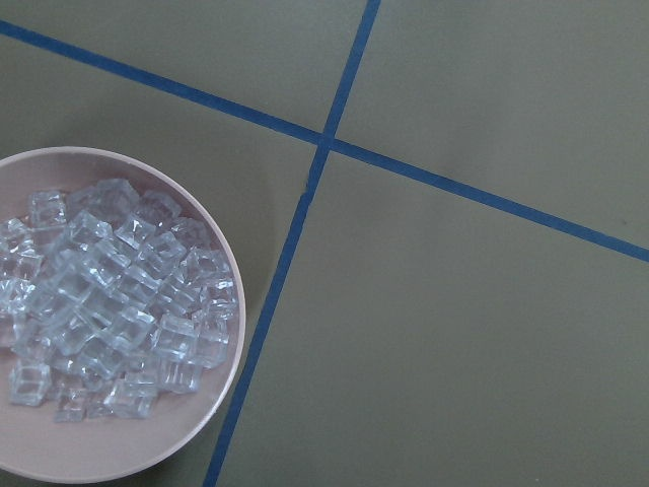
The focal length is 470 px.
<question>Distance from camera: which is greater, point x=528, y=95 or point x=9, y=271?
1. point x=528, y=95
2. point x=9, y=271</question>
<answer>1. point x=528, y=95</answer>
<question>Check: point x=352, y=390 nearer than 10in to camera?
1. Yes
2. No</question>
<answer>2. No</answer>
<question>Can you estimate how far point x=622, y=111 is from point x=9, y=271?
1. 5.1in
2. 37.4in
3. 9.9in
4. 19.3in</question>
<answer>4. 19.3in</answer>
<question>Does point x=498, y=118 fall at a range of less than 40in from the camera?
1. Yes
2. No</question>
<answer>1. Yes</answer>
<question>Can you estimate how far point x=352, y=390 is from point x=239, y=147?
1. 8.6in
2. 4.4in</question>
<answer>1. 8.6in</answer>
